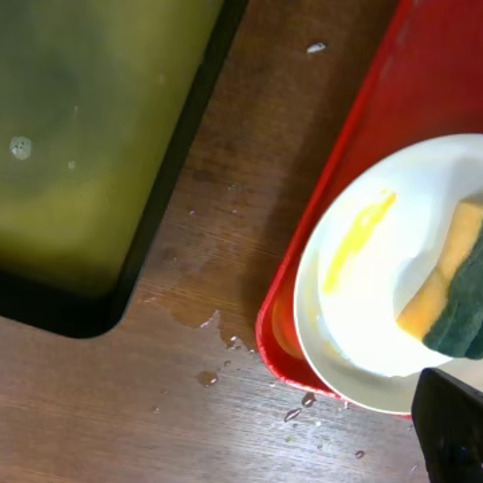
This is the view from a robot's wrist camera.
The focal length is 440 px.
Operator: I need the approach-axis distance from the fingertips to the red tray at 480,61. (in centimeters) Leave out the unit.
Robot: 20
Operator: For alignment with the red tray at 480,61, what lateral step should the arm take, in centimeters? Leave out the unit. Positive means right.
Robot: 16
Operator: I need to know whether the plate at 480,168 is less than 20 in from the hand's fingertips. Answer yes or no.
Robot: Yes
